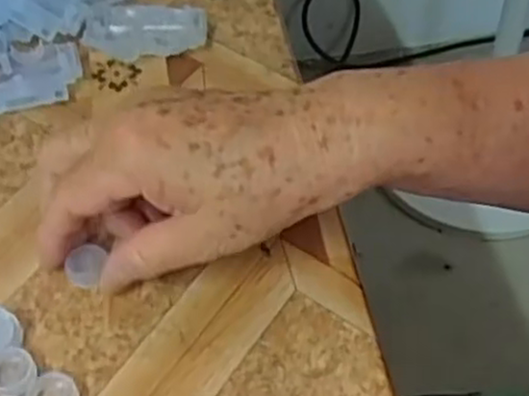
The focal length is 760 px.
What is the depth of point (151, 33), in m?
0.440
